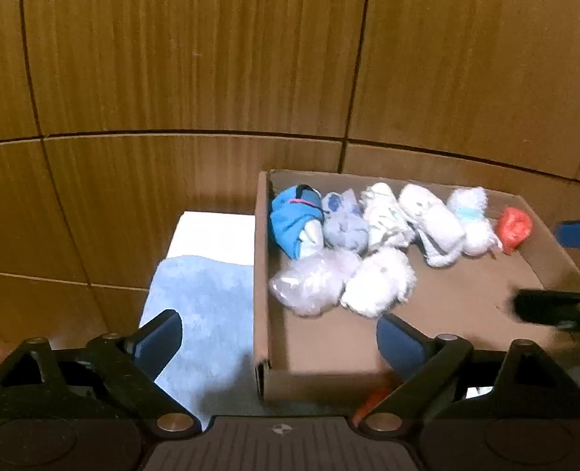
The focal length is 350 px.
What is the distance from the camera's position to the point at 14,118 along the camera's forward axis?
0.966 feet

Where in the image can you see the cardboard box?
(448, 323)

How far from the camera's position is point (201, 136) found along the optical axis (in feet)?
1.089

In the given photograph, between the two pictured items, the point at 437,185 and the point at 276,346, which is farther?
the point at 437,185

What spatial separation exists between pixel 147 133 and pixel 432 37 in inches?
11.52

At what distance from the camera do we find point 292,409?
21.1 centimetres

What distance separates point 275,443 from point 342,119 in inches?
12.39

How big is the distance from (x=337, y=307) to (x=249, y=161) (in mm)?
171

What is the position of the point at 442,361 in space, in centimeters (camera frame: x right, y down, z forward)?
(4.1, 3.4, 8.5)

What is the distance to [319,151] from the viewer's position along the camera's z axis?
34.8 cm

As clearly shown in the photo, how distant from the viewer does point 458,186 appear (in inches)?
14.77

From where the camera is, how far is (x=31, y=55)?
0.253 m

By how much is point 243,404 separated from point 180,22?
0.307 metres

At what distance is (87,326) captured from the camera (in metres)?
0.536

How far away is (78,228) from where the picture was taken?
400 mm

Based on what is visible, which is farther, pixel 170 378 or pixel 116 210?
pixel 116 210

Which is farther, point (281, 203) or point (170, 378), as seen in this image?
point (281, 203)

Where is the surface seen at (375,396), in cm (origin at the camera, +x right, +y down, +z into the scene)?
(5.5, 10.3, 20.4)
